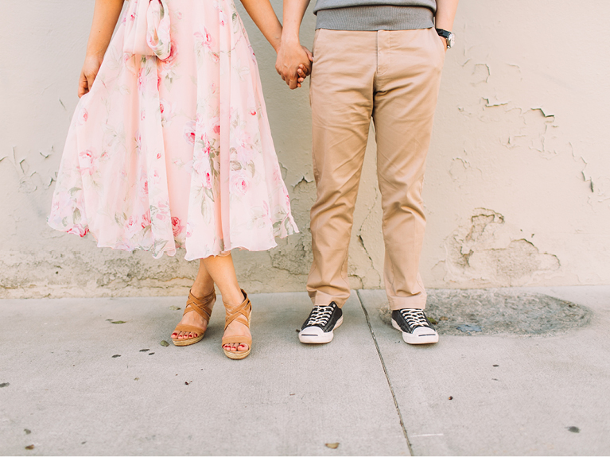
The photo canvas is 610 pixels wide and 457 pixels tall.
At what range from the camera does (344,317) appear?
1868 mm

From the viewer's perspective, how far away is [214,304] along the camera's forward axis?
1.94 m

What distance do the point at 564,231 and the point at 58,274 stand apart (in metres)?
2.48

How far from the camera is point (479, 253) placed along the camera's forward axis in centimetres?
215

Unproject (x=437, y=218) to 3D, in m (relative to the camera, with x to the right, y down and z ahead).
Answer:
(0.64, -0.05, 2.14)

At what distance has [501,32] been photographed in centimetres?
201

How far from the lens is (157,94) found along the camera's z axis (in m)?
1.45

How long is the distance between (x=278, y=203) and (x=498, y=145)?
1.16 m

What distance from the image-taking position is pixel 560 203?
2114 mm

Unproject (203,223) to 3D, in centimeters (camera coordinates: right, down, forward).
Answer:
(-33, -2, 144)

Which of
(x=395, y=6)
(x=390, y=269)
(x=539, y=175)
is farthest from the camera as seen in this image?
(x=539, y=175)

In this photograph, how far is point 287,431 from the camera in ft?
3.68

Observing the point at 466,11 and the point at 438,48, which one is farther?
the point at 466,11

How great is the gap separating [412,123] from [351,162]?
10.1 inches

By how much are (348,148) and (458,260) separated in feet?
3.04

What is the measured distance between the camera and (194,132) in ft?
4.81

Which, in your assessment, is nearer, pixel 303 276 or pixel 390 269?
pixel 390 269

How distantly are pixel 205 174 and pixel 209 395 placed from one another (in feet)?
2.25

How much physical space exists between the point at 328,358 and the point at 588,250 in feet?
4.88

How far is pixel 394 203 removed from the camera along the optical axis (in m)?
1.65

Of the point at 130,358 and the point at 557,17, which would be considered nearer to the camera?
the point at 130,358

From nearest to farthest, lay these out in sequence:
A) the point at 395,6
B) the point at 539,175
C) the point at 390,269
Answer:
the point at 395,6, the point at 390,269, the point at 539,175

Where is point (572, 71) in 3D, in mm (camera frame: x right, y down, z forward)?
(1236, -728, 2030)
